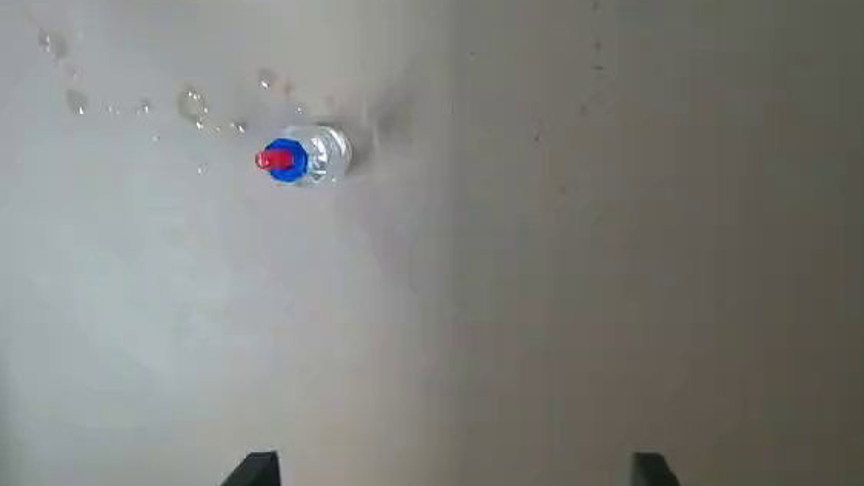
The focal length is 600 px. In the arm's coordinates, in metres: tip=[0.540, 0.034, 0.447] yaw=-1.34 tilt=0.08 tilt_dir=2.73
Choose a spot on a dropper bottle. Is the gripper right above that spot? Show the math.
Dropper bottle: pixel (303, 159)
Where the gripper would land: (507, 227)
Offset right in the picture ≈ -0.163 m
Offset up in the picture ≈ 0.071 m
Picture right, in the arm's axes = (cos(yaw), sin(yaw)) = (cos(-1.34), sin(-1.34)) = (0.229, -0.973)
Picture up, in the arm's axes = (-sin(yaw), cos(yaw)) = (0.973, 0.229)
Move = offset right * picture right + offset up * picture up = -0.163 * (0.229, -0.973) + 0.071 * (0.973, 0.229) = (0.032, 0.175) m
New position = tip + move = (0.540, 0.034) + (0.032, 0.175) = (0.572, 0.209) m
Distance to move = sqrt(0.032^2 + 0.175^2) = 0.178 m
Lined up (within 0.02 m)? 0.178 >= 0.02, so no
